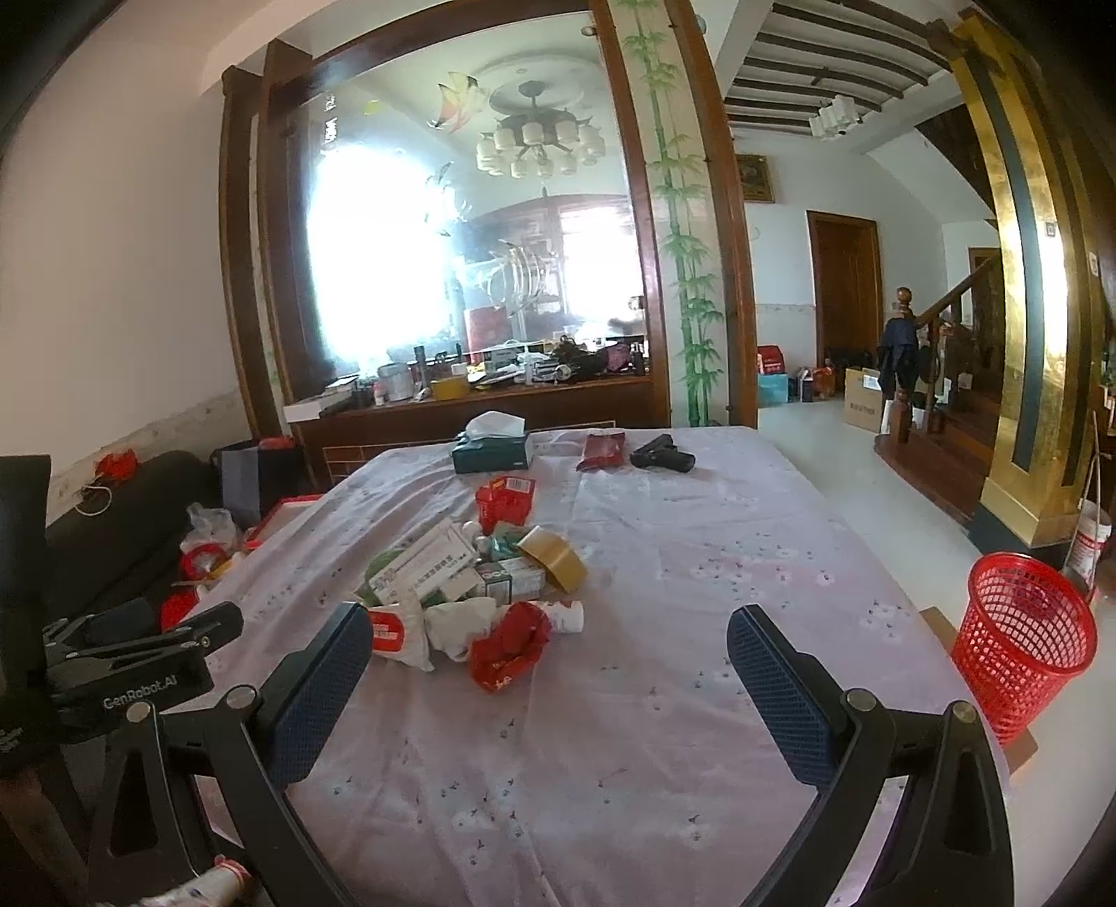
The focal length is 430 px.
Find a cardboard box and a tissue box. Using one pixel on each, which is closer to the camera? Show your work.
Cardboard box: pixel (862, 382), depth ≈ 280.2 cm
Tissue box: pixel (474, 455), depth ≈ 80.9 cm
Depths: 80.9 < 280.2
Answer: tissue box
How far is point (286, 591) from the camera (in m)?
0.48
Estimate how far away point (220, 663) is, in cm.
34.7
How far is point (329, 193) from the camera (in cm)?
118.0
